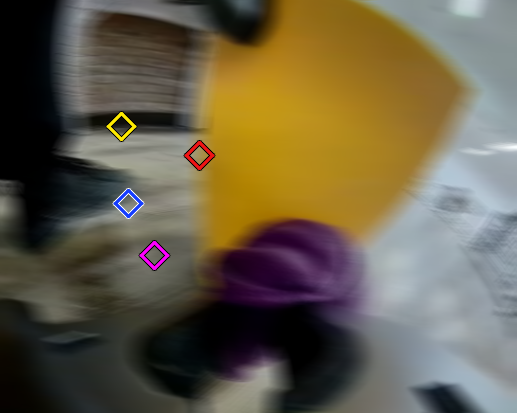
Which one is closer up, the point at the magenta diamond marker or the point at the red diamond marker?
point at the magenta diamond marker
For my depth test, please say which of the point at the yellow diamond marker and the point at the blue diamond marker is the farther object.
point at the yellow diamond marker
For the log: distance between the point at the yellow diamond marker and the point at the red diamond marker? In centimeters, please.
72.0
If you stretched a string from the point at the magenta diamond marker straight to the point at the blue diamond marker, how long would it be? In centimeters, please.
16.9
